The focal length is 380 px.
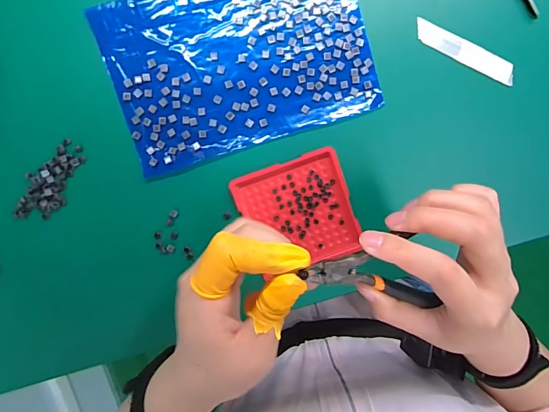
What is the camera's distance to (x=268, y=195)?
1.164ft

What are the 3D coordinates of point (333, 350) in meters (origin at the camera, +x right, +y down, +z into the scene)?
(0.061, 0.148, 0.383)

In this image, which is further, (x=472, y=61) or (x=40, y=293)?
(x=40, y=293)

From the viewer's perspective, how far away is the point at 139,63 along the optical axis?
348mm

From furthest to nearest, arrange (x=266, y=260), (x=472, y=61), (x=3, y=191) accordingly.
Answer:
(x=3, y=191), (x=472, y=61), (x=266, y=260)

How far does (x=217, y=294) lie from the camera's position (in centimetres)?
18.4

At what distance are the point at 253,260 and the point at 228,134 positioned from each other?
195 mm

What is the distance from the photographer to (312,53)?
0.337 m

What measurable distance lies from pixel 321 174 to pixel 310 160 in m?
0.018

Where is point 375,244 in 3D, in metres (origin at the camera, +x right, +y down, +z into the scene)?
(0.055, 0.021, 0.199)

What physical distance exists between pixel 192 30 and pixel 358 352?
343 millimetres

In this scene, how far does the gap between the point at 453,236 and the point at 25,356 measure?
1.329ft

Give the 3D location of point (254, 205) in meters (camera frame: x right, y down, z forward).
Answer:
(-0.018, 0.000, 0.354)

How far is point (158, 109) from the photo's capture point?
350 mm

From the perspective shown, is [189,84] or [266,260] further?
[189,84]

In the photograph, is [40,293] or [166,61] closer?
[166,61]

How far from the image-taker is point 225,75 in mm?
345

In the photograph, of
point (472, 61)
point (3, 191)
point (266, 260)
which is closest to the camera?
point (266, 260)

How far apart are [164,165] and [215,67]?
0.329ft

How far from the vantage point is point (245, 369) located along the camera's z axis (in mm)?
205

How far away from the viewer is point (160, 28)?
34.5 cm

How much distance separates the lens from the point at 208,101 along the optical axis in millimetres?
347

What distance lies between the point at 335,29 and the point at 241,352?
0.918 ft
